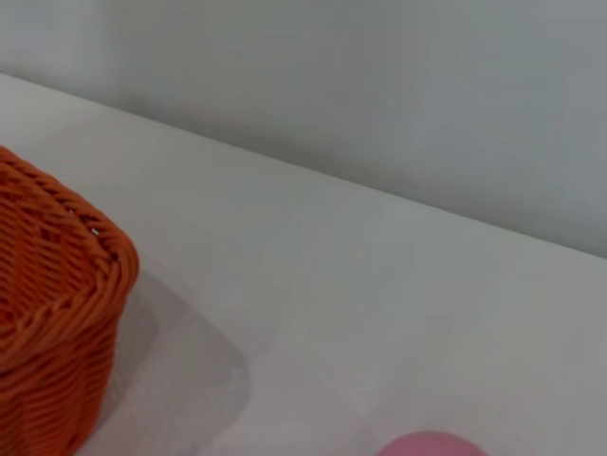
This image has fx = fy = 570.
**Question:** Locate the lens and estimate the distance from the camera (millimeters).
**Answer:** can't see any lens

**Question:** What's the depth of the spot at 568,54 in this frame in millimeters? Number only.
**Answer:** 344

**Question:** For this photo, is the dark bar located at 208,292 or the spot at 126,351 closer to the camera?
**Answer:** not in this picture

